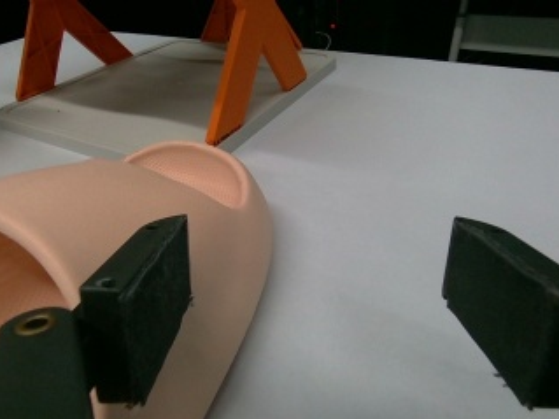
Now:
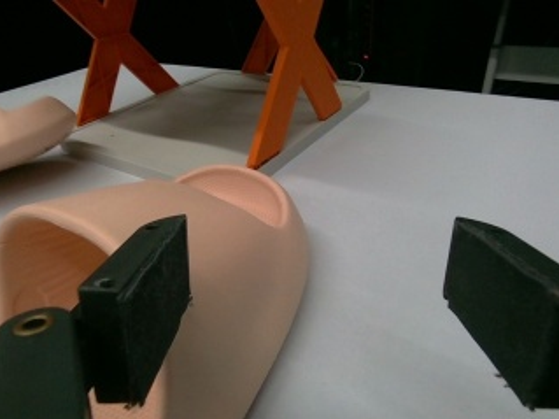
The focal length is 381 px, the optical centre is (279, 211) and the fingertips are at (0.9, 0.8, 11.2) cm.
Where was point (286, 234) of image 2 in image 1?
[246, 214]
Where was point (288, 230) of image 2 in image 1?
[248, 210]
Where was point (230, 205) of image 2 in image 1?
[184, 187]
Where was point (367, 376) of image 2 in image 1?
[338, 363]
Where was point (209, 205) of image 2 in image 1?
[162, 188]
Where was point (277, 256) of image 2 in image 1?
[237, 240]
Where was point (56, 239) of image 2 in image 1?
out of view
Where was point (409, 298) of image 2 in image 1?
[381, 279]
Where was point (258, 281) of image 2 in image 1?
[216, 269]
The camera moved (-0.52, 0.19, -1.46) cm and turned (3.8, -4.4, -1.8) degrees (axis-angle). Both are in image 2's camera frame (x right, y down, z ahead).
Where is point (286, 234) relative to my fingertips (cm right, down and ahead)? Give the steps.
Match in image 1: (246, 214)
Lens distortion: small
Without the rotation = (246, 214) rotated by (-3.8, 4.4, 1.8) degrees = (275, 239)
Shift in x = 275 - 286 = -11 px
Pixels from centre = 275 - 279 = -4 px
Depth = (focal length * move right - pixels from centre * move ahead) / shift = (381 * (-0.52) - (-4) * (-1.46)) / (-11) = (-198.12 - 5.84) / (-11) = -203.96 / (-11) = 18.5 cm
Right of the camera = (x - centre x) * depth / focal length = (286 - 279) * 18.5 / 381 = 0.3 cm
Down from the camera = (y - centre y) * depth / focal length = (234 - 211) * 18.5 / 381 = 1.1 cm
From the fingertips = (right, down, depth) - fingertips = (0.3, 1.1, 18.5) - (0.9, 0.8, 11.2) = (-0.6, 0.3, 7.3) cm
Between the fingers? no
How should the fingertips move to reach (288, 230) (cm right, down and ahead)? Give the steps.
Match in image 1: (248, 210)
Lens distortion: small
Without the rotation = (248, 210) rotated by (-3.8, 4.4, 1.8) degrees = (277, 235)
Shift in x = 277 - 288 = -11 px
Pixels from centre = 277 - 279 = -2 px
Depth = (focal length * move right - pixels from centre * move ahead) / shift = (381 * (-0.52) - (-2) * (-1.46)) / (-11) = (-198.12 - 2.92) / (-11) = -201.04 / (-11) = 18.3 cm
Right of the camera = (x - centre x) * depth / focal length = (288 - 279) * 18.3 / 381 = 0.4 cm
Down from the camera = (y - centre y) * depth / focal length = (230 - 211) * 18.3 / 381 = 0.9 cm
From the fingertips = (right, down, depth) - fingertips = (0.4, 0.9, 18.3) - (0.9, 0.8, 11.2) = (-0.5, 0.1, 7.1) cm
Between the fingers? no
